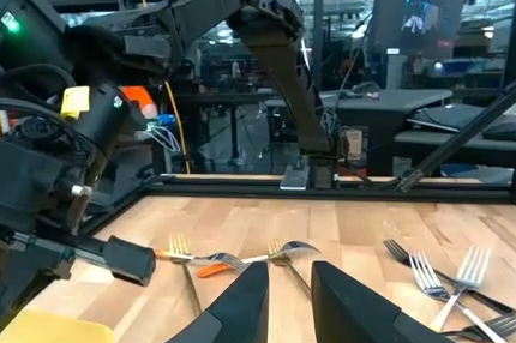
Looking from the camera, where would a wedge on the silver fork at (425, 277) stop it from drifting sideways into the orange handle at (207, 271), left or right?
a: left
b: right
a
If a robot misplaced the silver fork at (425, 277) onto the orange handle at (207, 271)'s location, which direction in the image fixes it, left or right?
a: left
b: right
b
